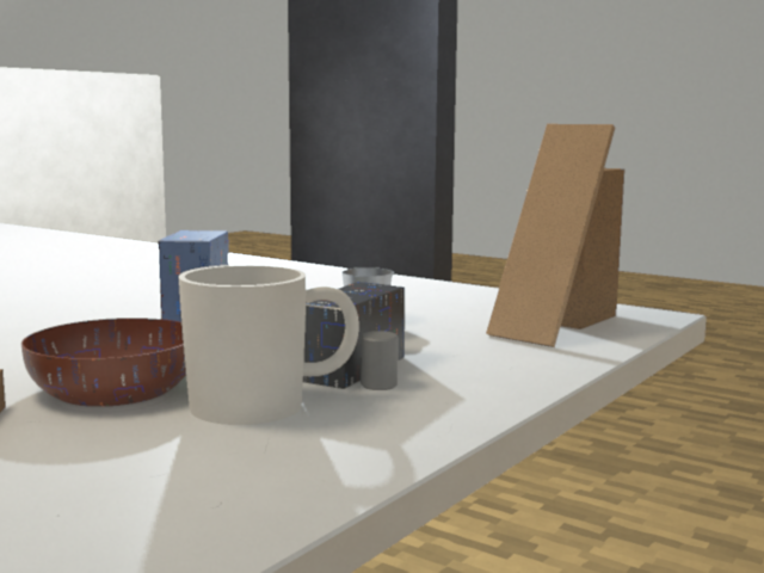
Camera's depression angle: 11°
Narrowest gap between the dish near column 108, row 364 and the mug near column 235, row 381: 0.007m
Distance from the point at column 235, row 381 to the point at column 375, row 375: 0.125m
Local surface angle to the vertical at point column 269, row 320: 2°
